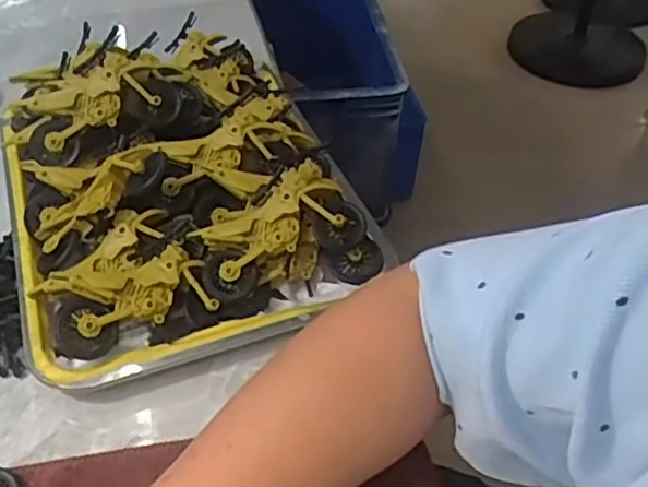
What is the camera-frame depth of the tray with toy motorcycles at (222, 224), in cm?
54.9
